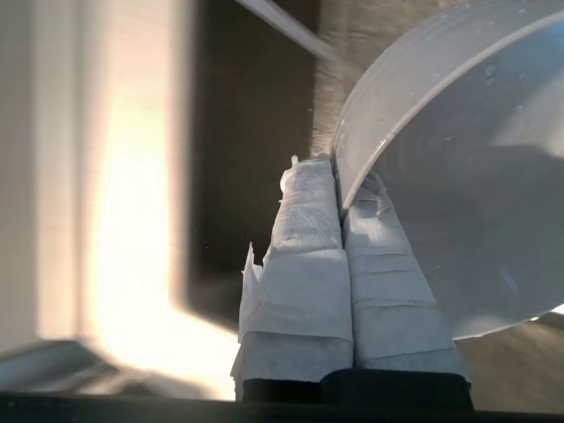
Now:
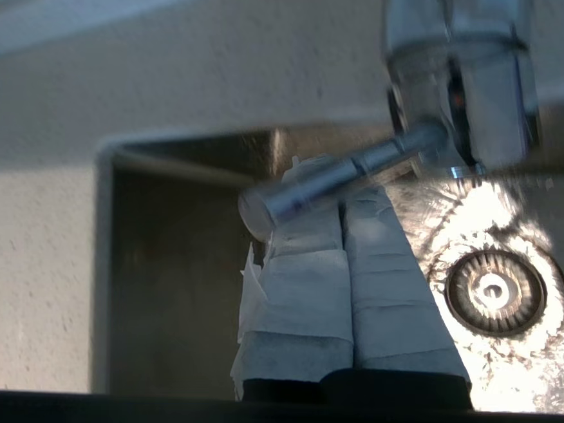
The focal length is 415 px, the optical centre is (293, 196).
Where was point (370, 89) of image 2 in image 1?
out of view
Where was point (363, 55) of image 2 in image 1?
out of view
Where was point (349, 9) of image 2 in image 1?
out of view
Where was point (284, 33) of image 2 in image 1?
out of view
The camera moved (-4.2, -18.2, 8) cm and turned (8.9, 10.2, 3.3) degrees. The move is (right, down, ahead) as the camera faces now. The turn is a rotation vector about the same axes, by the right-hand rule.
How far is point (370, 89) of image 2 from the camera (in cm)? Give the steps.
In image 1: out of view, so can't triangulate
Depth ≈ 18.5 cm
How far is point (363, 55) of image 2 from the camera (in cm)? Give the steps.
In image 1: out of view, so can't triangulate
Depth ≈ 18.5 cm
